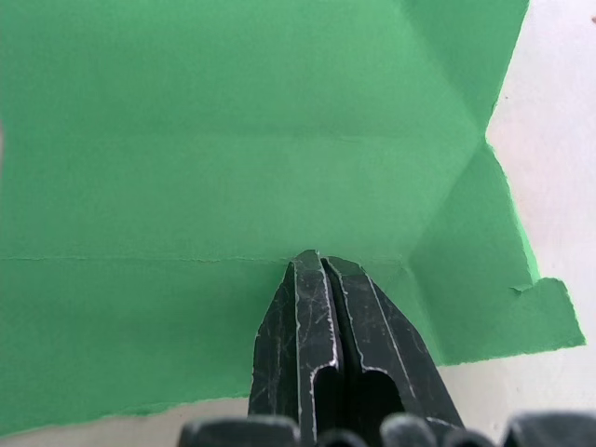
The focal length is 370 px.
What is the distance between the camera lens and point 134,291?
97 millimetres

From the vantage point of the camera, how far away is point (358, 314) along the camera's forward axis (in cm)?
6.8

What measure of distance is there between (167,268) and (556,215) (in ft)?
0.410

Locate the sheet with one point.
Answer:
(233, 139)

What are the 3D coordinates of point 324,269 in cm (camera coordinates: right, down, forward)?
(0.6, 1.1, 8.1)

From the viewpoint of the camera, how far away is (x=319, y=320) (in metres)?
0.065

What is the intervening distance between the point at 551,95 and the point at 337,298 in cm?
12.9

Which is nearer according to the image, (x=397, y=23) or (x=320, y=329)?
(x=320, y=329)

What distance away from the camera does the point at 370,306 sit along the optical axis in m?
0.070

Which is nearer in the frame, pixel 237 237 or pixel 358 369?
pixel 358 369

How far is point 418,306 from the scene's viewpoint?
0.364 ft

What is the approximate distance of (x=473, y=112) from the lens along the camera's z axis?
0.426 ft

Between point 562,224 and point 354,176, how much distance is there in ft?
0.234

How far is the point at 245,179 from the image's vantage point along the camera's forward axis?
0.114 meters

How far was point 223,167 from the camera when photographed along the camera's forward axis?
0.115 meters

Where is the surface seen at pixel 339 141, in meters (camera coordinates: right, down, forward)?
(0.014, -0.027, 0.124)

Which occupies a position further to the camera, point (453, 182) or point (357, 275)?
point (453, 182)

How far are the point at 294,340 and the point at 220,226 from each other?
0.180ft
